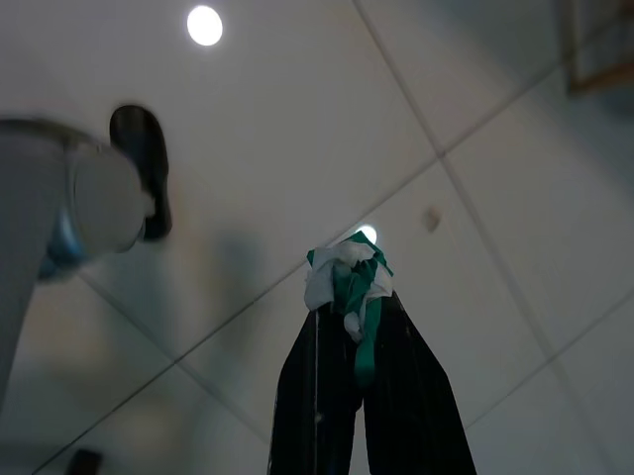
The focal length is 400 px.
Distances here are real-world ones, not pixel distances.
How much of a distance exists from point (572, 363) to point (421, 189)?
56.5cm

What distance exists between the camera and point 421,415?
66 millimetres

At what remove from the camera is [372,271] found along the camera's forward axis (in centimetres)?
8.7

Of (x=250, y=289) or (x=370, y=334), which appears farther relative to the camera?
(x=250, y=289)

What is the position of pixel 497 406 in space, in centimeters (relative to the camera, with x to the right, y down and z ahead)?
(38.5, 37.4, 85.2)

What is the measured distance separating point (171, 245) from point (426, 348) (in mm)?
585

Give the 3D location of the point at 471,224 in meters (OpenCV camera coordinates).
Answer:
(0.276, -0.013, 0.720)

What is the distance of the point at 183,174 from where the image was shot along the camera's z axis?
58.6 centimetres

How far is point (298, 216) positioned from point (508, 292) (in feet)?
1.505

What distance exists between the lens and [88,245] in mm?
262

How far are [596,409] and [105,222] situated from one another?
108.8 centimetres

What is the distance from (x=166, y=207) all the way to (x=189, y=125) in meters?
0.124

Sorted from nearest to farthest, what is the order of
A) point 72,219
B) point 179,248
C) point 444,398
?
point 444,398, point 72,219, point 179,248

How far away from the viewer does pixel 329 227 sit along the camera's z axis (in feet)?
2.171

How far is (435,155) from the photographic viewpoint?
2.209 ft

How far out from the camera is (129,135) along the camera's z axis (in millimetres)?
547

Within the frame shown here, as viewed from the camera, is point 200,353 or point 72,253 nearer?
point 72,253

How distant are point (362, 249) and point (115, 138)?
1.826 feet

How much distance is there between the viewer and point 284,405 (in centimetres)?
6.9

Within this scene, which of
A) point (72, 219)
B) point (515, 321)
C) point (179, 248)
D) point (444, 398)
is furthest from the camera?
point (515, 321)

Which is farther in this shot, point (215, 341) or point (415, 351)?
point (215, 341)

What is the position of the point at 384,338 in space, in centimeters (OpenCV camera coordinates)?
(1.3, 2.0, 7.5)

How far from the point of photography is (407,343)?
0.245 feet
